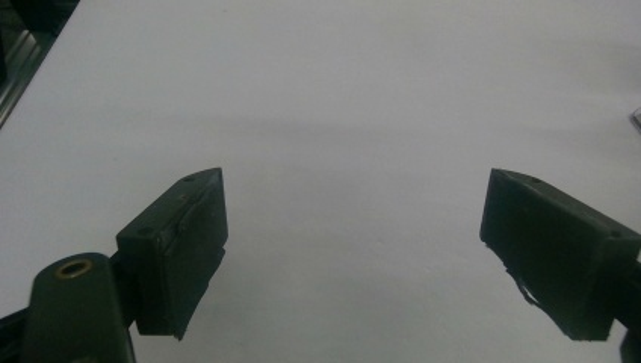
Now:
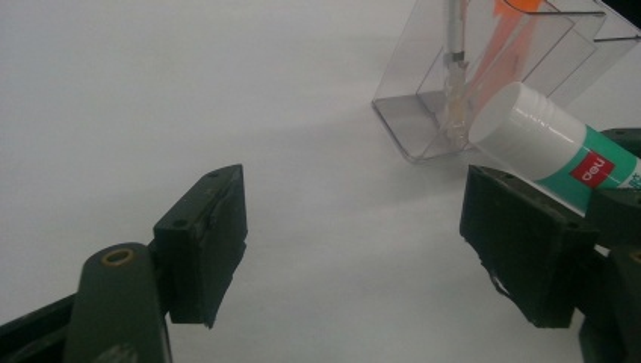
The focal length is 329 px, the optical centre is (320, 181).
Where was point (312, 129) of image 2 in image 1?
[565, 134]
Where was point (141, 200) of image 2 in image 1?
[414, 172]
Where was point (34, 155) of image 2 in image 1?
[318, 110]
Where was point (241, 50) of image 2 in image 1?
[478, 41]
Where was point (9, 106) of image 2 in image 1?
[293, 64]
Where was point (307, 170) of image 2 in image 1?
[568, 177]
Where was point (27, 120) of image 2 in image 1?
[308, 78]
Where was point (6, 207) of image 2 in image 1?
[305, 154]
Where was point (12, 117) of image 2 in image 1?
[297, 73]
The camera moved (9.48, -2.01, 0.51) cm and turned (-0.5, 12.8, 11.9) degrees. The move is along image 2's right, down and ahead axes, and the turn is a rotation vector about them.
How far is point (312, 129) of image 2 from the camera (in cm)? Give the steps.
In image 1: (565, 134)
Lens distortion: small
With the camera's turn undone = (565, 134) rotated by (0.5, -12.8, -11.9) degrees = (454, 100)
Shift in x = 454 - 312 = 142 px
Pixels from centre = 454 - 320 = 134 px
Depth = (focal length * move right - pixels from centre * move ahead) / shift = (329 * 9.48 - 134 * 0.51) / 142 = (3118.92 - 68.34) / 142 = 3050.58 / 142 = 21.5 cm
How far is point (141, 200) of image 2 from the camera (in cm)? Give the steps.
In image 1: (414, 172)
Lens distortion: small
With the camera's turn undone = (414, 172) rotated by (0.5, -12.8, -11.9) degrees = (335, 158)
Shift in x = 335 - 141 = 194 px
Pixels from centre = 335 - 320 = 15 px
Depth = (focal length * move right - pixels from centre * move ahead) / shift = (329 * 9.48 - 15 * 0.51) / 194 = (3118.92 - 7.65) / 194 = 3111.27 / 194 = 16.0 cm
